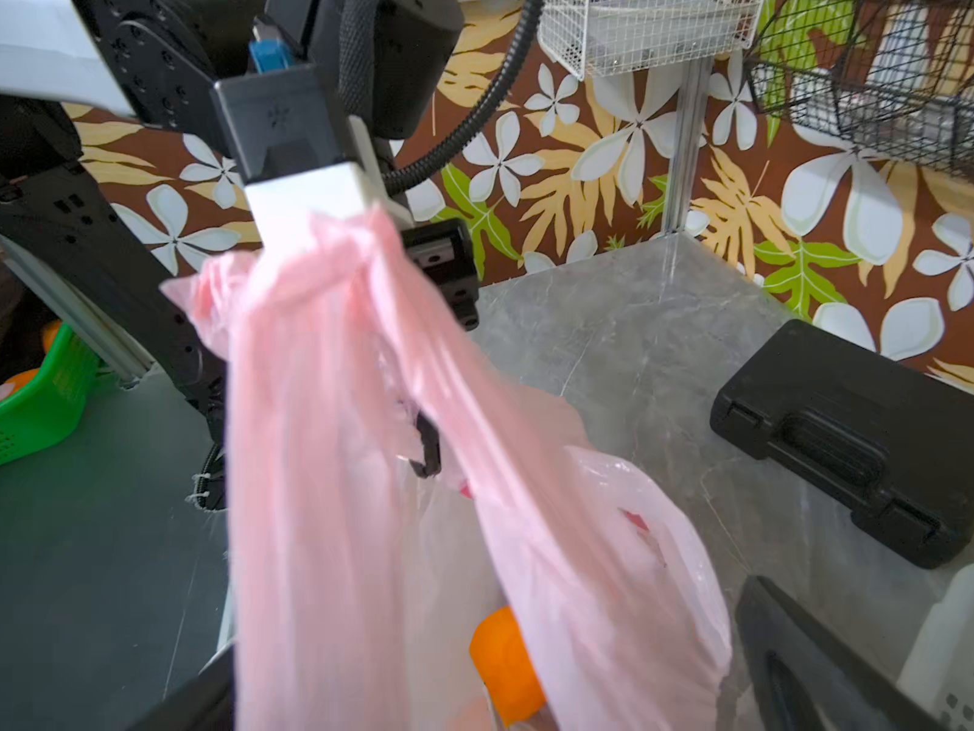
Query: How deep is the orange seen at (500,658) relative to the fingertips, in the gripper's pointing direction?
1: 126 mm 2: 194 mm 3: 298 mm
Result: 1: 126 mm
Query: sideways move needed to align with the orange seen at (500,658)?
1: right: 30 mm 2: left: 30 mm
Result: 2: left: 30 mm
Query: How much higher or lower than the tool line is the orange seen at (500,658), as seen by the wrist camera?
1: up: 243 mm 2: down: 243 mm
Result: 2: down: 243 mm
